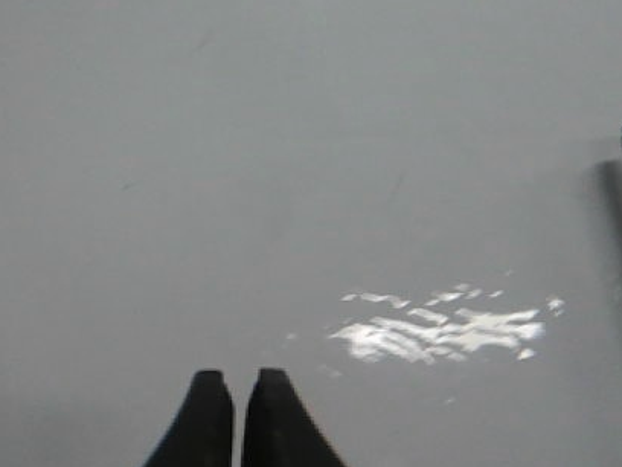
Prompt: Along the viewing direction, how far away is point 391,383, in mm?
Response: 298 mm from the camera.

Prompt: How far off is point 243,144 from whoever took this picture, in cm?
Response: Estimated at 31 cm.

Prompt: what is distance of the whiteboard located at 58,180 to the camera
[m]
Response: 0.30 m from the camera.

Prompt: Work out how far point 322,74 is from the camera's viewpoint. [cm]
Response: Close to 32 cm.

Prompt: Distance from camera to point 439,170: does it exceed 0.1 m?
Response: Yes

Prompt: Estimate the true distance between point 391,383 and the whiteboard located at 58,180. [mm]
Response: Looks like 156 mm.

